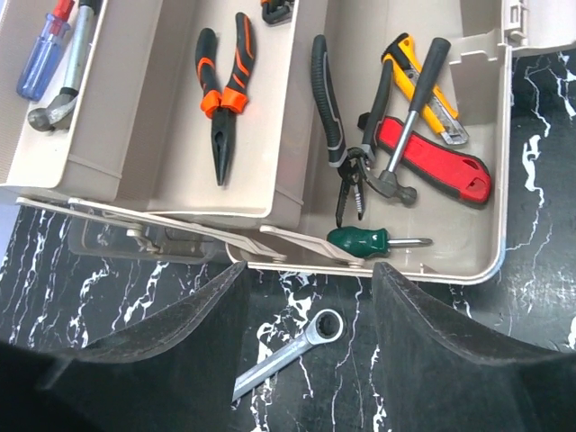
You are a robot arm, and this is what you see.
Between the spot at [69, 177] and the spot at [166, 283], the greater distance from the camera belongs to the spot at [166, 283].
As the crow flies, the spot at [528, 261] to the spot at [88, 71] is 36.8 cm.
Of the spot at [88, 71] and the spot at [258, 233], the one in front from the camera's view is the spot at [88, 71].
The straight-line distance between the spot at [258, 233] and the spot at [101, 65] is 17.0 cm.
